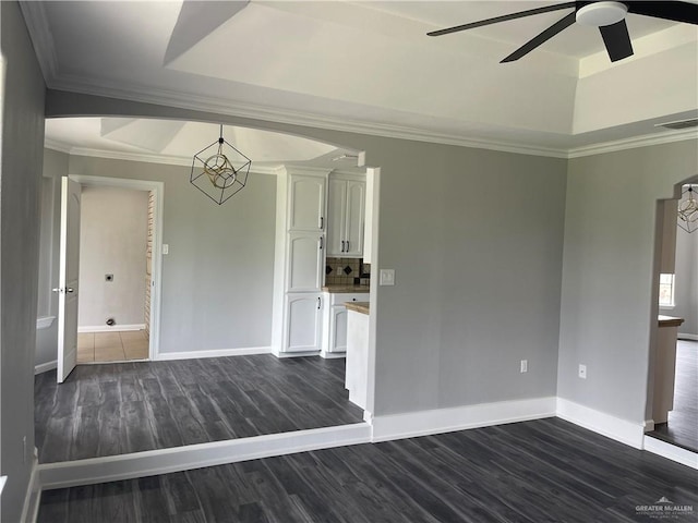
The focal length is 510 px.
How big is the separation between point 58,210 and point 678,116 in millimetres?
5530

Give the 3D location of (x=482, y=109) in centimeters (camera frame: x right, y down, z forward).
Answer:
(96, -109, 363)

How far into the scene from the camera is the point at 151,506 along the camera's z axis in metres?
2.85

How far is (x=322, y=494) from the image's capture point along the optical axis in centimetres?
306

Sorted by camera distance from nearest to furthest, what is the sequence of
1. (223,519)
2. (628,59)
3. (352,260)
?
(223,519) → (628,59) → (352,260)

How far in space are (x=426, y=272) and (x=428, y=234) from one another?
31cm

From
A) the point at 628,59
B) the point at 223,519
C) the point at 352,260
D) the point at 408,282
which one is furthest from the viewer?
the point at 352,260

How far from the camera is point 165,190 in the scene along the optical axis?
5.75m

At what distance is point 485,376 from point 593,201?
5.80 ft

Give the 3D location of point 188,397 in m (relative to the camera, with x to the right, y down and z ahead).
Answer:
(-1.42, 1.20, 4.50)

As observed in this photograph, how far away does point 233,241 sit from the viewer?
615cm

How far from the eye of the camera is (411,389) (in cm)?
405

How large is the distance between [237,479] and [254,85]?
242 cm

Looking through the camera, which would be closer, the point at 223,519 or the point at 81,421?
the point at 223,519

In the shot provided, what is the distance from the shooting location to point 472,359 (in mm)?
4281

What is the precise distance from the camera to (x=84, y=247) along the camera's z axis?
7.52 m

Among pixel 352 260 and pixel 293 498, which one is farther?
pixel 352 260

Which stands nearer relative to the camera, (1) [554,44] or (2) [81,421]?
(1) [554,44]

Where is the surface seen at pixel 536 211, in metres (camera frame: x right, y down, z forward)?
(1.65, -0.44, 4.50)

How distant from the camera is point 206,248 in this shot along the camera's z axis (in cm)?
600

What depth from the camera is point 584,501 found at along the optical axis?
121 inches

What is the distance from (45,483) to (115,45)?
8.16ft

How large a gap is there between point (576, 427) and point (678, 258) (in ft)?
19.5
